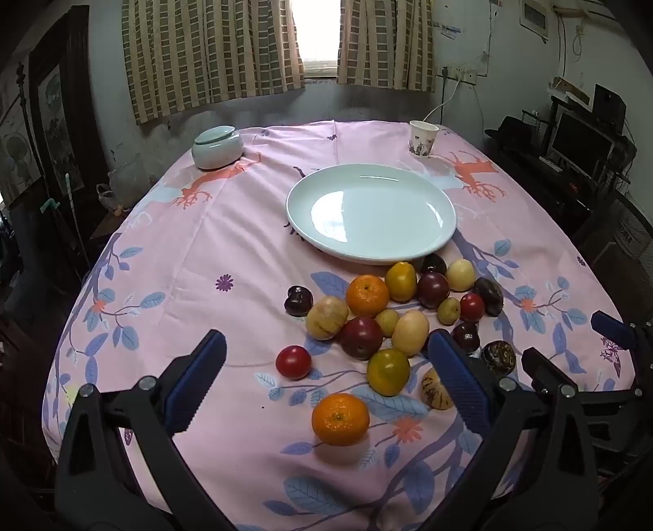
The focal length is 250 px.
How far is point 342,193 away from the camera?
42.3 cm

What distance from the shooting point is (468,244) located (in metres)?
0.333

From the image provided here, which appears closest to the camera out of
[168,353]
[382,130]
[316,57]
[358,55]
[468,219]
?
[168,353]

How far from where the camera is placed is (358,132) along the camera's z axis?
0.665 meters

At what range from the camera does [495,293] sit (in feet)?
0.769

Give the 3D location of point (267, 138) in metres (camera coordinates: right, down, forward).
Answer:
(-0.169, -0.349, 0.652)

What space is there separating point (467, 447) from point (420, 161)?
1.827 feet

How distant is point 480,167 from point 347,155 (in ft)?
1.087

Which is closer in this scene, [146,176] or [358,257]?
[358,257]

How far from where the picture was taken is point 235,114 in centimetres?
106.9

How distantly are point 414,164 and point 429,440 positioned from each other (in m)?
0.529

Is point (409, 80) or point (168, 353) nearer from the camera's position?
point (168, 353)

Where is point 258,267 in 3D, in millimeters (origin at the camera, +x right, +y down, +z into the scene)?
(-88, 10, 318)

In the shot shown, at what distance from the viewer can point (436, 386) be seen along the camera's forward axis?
0.177 metres

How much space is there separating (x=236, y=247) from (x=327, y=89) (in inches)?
41.92

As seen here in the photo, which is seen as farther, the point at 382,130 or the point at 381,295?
the point at 382,130

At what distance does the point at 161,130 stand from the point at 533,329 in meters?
1.645

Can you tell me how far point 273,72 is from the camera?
0.863m

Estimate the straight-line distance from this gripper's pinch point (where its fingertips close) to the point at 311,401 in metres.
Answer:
0.116

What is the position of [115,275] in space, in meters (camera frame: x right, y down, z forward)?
(-0.339, 0.027, 0.296)

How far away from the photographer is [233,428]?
6.94 inches

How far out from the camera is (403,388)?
0.657 feet

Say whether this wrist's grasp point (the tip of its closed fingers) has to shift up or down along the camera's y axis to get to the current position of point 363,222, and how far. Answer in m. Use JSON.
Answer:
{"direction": "up", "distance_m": 0.089}

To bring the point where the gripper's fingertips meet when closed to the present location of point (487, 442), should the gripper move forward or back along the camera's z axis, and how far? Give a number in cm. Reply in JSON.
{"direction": "back", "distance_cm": 8.9}

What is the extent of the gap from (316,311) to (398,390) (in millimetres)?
102

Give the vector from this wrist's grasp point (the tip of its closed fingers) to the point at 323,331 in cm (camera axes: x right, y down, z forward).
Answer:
(-0.3, 3.0, 8.9)

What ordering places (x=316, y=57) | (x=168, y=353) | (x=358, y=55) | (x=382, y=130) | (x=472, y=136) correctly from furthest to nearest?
1. (x=472, y=136)
2. (x=316, y=57)
3. (x=358, y=55)
4. (x=382, y=130)
5. (x=168, y=353)
